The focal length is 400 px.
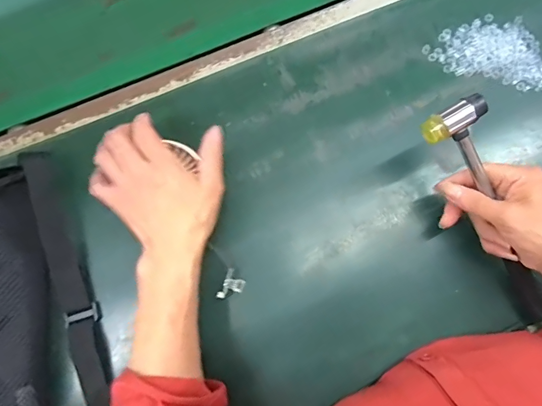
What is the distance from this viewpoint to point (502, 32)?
1.450 feet

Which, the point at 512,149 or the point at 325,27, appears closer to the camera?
the point at 512,149

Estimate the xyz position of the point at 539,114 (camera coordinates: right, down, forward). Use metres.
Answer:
(0.315, -0.104, 0.428)

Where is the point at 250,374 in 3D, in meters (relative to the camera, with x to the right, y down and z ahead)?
(-0.019, 0.173, 0.417)

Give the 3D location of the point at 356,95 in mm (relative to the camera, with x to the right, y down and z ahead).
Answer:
(101, -126, 458)

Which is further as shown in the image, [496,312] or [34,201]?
[34,201]

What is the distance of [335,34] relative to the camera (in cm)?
46.6

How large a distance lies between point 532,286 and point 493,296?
4.0cm

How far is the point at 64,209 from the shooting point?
0.450 metres

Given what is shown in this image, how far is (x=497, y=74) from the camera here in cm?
43.9

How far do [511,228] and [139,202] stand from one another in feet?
1.094

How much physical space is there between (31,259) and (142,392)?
19.5cm

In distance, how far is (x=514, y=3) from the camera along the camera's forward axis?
451 millimetres

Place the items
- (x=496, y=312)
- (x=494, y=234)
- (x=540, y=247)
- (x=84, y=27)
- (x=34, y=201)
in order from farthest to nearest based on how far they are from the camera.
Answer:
(x=84, y=27)
(x=34, y=201)
(x=496, y=312)
(x=494, y=234)
(x=540, y=247)

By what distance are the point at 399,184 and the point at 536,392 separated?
0.235 metres

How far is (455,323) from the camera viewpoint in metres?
0.398

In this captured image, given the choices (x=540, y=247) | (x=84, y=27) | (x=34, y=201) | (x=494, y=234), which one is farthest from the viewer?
(x=84, y=27)

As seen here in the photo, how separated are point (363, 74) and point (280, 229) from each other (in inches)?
8.13

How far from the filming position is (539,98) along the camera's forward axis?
433 mm

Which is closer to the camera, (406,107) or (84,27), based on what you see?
(406,107)

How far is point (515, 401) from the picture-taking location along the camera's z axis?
0.266m

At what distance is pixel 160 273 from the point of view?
0.368 meters

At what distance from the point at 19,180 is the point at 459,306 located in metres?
0.469
